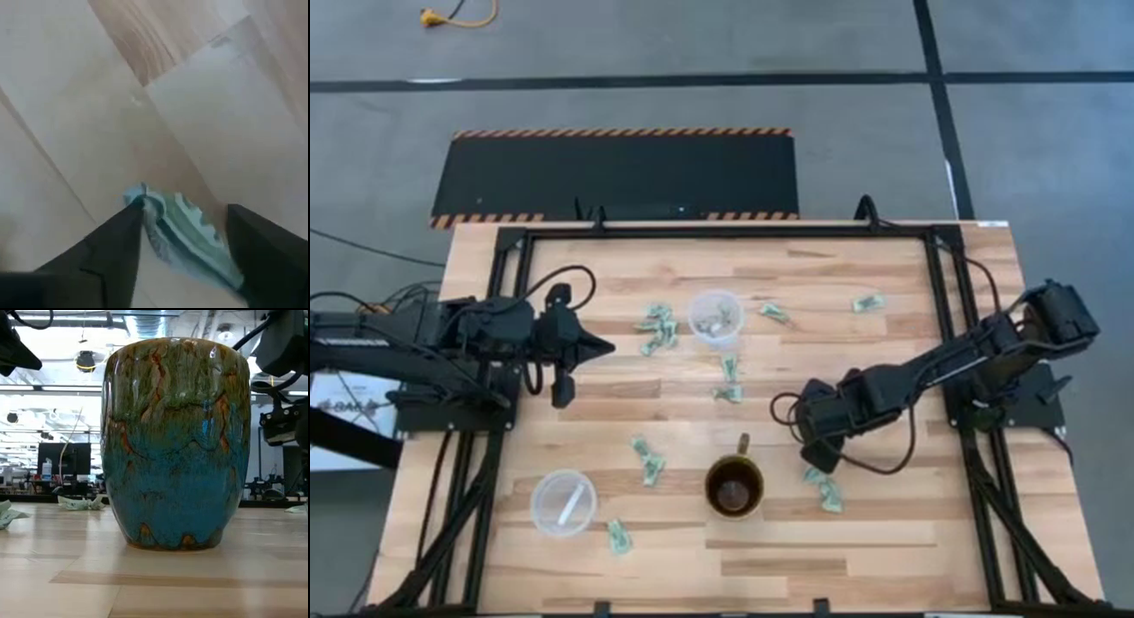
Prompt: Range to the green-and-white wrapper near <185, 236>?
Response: ~9.8 cm

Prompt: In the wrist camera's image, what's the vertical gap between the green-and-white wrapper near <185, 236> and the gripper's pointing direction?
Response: 0.2 cm down

